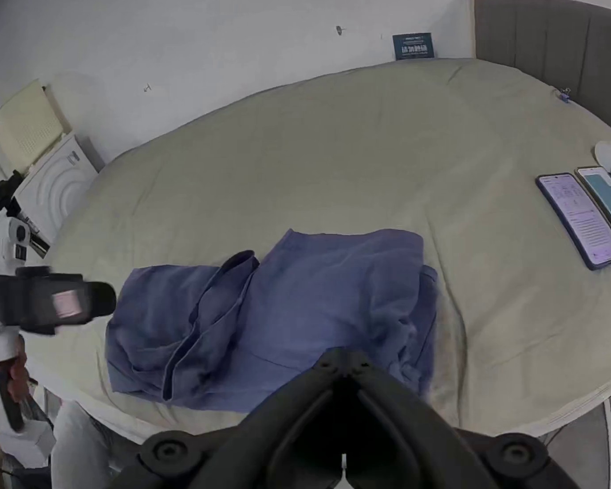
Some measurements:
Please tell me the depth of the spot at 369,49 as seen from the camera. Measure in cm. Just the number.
84.8

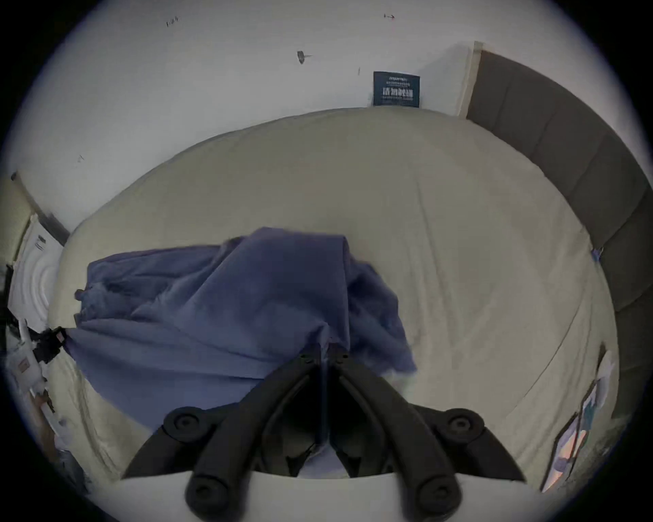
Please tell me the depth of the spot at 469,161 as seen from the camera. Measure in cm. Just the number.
27.8

